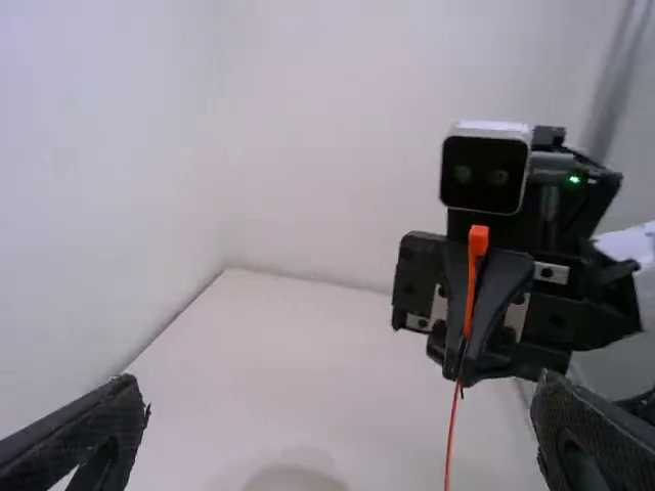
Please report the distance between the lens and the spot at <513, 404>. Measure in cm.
68.3 cm
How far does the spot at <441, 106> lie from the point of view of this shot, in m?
0.846 m
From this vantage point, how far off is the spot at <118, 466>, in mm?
84 mm
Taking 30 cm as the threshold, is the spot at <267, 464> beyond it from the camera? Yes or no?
Yes
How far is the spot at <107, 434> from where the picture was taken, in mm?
80 mm
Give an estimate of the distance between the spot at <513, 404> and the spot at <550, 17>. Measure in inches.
28.5 in
